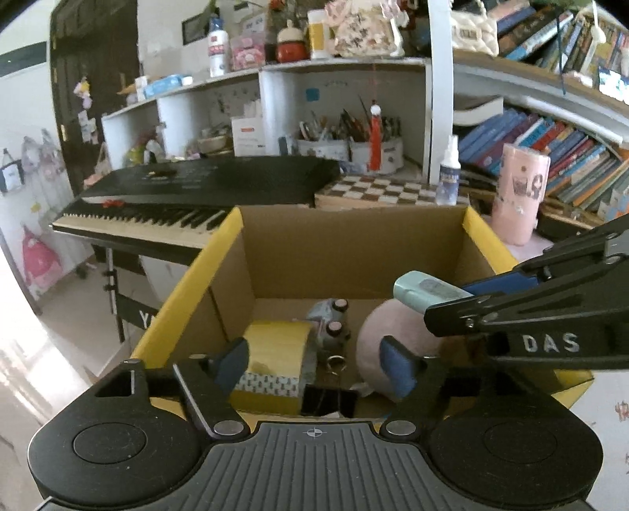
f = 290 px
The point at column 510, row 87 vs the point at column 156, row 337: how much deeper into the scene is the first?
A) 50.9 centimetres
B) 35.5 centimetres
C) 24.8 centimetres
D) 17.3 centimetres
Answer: B
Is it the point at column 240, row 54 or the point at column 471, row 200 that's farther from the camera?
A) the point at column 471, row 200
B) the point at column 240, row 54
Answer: B
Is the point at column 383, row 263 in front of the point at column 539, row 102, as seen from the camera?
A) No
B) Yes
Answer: B
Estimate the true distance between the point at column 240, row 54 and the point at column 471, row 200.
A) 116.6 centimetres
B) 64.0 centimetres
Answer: B
